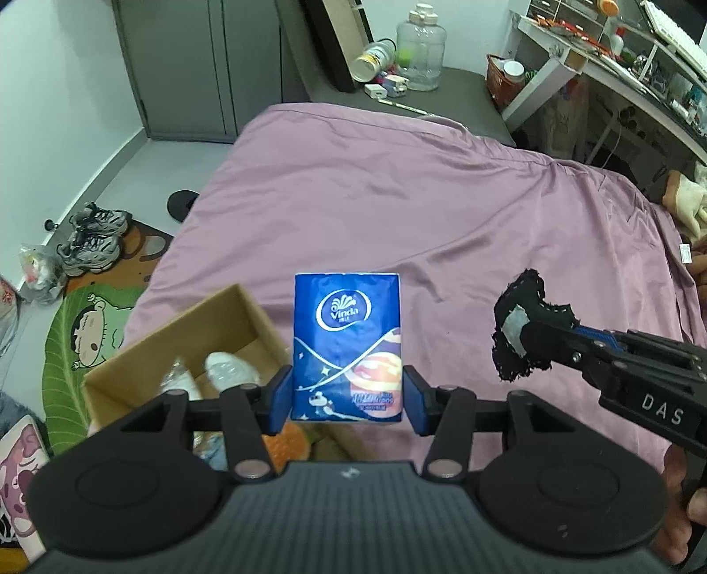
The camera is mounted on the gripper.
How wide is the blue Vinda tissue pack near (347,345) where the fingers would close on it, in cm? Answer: 4.9 cm
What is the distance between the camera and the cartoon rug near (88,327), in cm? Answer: 76.1 cm
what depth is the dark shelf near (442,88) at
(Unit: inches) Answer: 27.7 in
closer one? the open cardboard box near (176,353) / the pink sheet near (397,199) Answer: the open cardboard box
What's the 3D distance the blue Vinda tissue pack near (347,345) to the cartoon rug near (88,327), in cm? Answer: 99.9 cm
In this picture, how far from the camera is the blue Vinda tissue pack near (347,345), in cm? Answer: 14.6 cm
